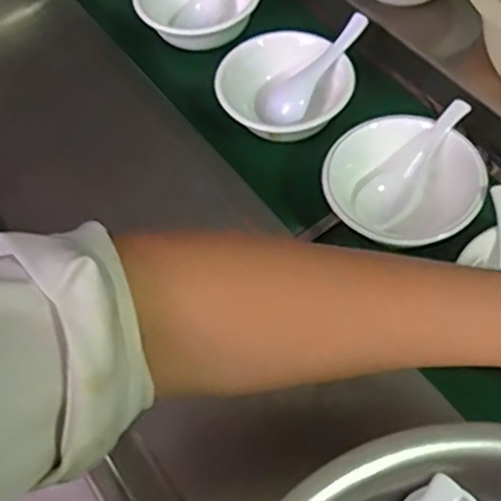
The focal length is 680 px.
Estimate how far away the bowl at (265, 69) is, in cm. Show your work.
Edge pixels: (214, 85), (356, 85)
Physical size ≈ 12.0 cm
Size in the image = 356 - 214 = 142 px
Distance from the camera = focal length × physical size / size in the image = 680 × 12.0 / 142 = 57.5 cm
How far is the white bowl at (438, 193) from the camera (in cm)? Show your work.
Edge pixels: (320, 181), (489, 181)
Physical size ≈ 12.6 cm
Size in the image = 489 - 320 = 169 px
Distance from the camera = focal length × physical size / size in the image = 680 × 12.6 / 169 = 50.7 cm
